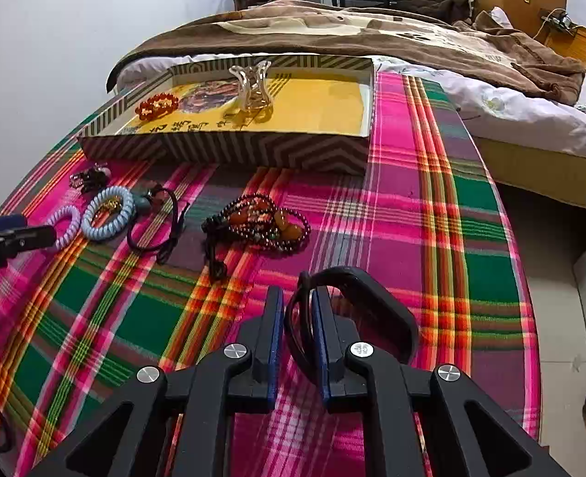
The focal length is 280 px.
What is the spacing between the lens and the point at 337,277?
13.4cm

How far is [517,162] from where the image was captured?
536mm

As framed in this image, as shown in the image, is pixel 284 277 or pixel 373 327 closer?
pixel 373 327

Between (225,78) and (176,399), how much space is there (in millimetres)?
442

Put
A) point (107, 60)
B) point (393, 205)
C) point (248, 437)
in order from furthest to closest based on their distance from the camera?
point (107, 60)
point (393, 205)
point (248, 437)

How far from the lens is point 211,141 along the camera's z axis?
0.214 m

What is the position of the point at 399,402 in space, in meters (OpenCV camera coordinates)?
(0.025, 0.040, 0.057)

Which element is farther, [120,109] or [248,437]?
[120,109]

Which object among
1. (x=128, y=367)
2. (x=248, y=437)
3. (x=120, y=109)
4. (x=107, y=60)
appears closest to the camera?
(x=248, y=437)

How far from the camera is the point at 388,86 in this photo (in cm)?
33.5

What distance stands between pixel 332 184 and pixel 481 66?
0.845 meters

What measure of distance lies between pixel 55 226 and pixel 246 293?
21.5 cm

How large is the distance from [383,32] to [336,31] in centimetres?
22.6

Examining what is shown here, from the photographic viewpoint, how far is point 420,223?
0.176 meters

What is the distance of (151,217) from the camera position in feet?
0.655

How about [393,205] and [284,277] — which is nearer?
[284,277]

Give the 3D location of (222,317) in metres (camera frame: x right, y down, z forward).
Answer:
(-0.037, 0.042, 0.145)

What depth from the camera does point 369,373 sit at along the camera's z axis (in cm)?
6.9

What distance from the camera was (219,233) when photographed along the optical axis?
0.175 metres

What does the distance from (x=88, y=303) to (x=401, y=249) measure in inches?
8.17

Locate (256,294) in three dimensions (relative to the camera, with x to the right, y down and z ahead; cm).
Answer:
(-2.0, 3.1, 15.3)

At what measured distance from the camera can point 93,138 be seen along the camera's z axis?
24.1 cm

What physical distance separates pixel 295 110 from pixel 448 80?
0.471m
